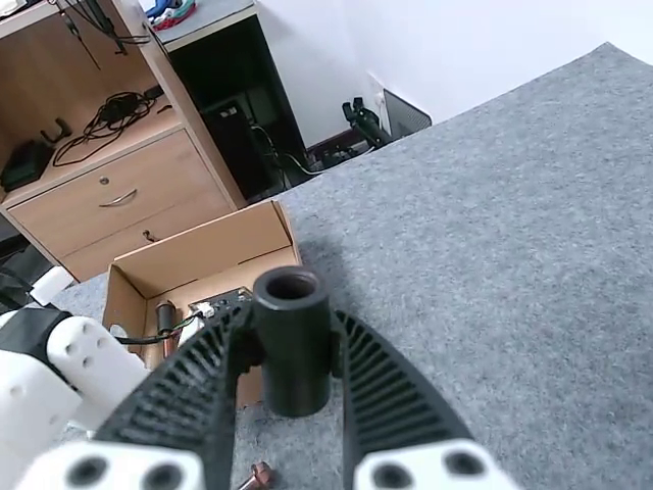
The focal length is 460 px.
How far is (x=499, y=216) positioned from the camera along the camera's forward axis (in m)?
0.448

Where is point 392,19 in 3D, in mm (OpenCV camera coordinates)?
(173, -521, 1103)

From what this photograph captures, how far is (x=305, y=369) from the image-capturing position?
119mm

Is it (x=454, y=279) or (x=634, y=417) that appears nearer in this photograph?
(x=634, y=417)

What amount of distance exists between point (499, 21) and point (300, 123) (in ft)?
3.468

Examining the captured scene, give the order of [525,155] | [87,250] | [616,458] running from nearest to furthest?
[616,458] < [525,155] < [87,250]

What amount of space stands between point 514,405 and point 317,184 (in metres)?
0.351

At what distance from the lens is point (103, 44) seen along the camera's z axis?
1372 mm

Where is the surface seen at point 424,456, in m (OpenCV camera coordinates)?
(0.018, 0.037, 0.079)

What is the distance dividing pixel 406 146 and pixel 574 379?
337 millimetres

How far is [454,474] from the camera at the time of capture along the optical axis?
0.250 feet

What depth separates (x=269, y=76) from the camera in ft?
5.125

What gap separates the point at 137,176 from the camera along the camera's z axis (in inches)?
50.94

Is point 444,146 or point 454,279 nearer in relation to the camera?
point 454,279

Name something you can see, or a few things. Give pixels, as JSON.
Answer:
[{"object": "black sleeve", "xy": [291, 300]}]

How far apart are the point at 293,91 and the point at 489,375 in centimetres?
145.5

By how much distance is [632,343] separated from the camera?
1.066ft

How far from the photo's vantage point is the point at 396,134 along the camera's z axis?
55.08 inches
